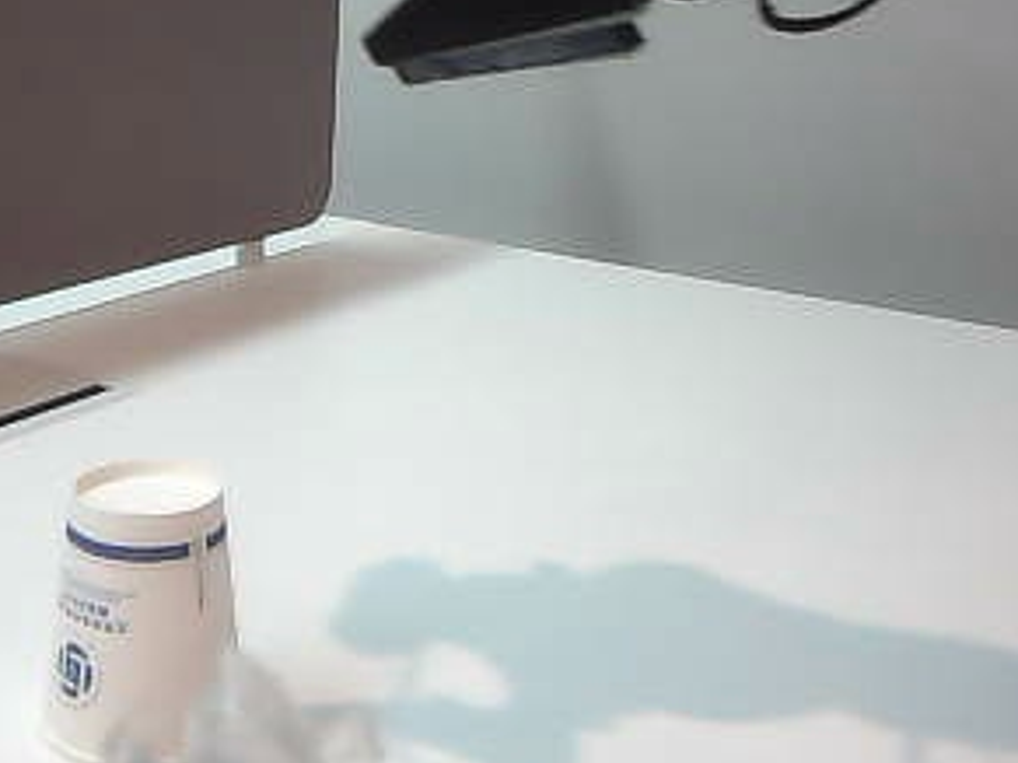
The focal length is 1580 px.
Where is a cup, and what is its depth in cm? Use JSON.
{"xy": [141, 635], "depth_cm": 52.7}
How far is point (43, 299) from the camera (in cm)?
112.0
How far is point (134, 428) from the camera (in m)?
0.862
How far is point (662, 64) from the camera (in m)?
1.448
